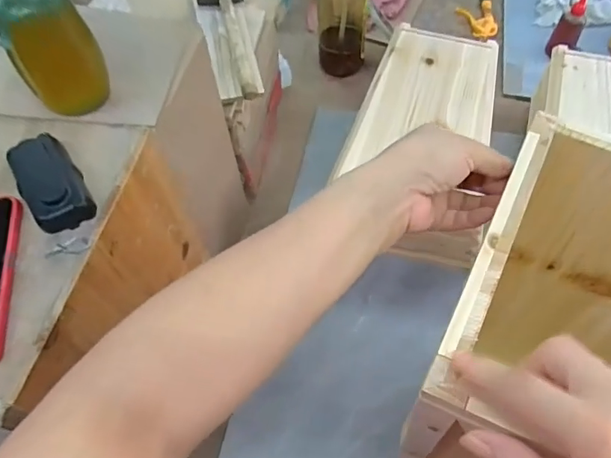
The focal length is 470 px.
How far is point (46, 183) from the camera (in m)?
0.432
